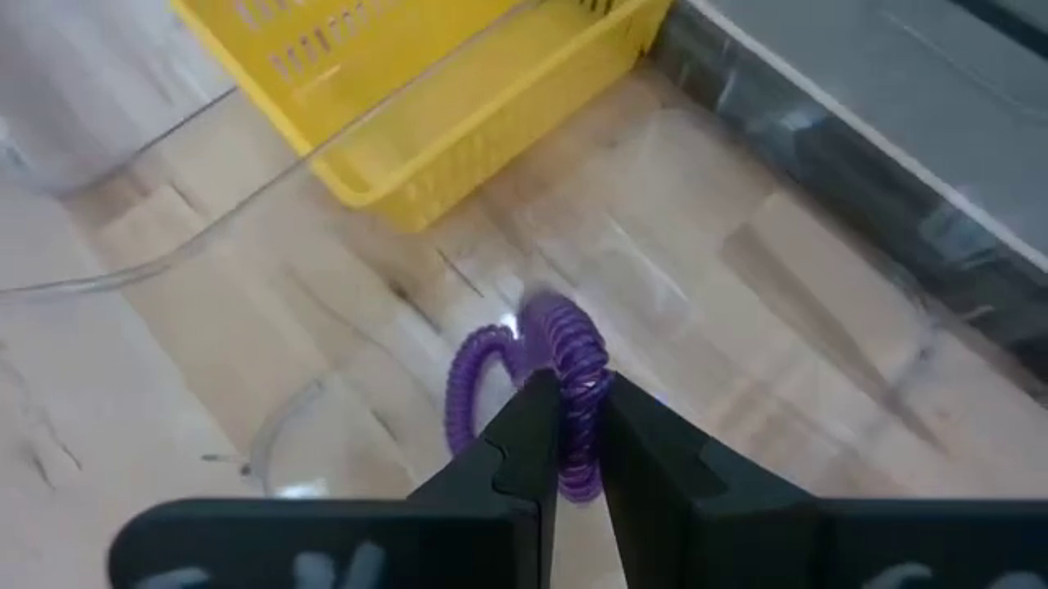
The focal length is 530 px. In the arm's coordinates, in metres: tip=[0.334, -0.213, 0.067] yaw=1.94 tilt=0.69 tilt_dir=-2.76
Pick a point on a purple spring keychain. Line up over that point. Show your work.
Purple spring keychain: pixel (493, 385)
Where the gripper would land: (558, 426)
Gap right in the image: about -0.022 m
Gap up in the image: about 0.014 m
Image right, in the arm's axes = (cos(yaw), sin(yaw)) = (cos(1.94), sin(1.94)) = (-0.361, 0.933)
Image up, in the arm's axes = (-sin(yaw), cos(yaw)) = (-0.933, -0.361)
Move = gap right * image right + gap up * image up = -0.022 * (-0.361, 0.933) + 0.014 * (-0.933, -0.361) = (-0.005, -0.026) m
New position = tip + move = (0.334, -0.213) + (-0.005, -0.026) = (0.329, -0.239) m
Length of the move = sqrt((-0.005)^2 + (-0.026)^2) = 0.026 m
Lined up already (within 0.02 m)? 0.026 >= 0.02, so no
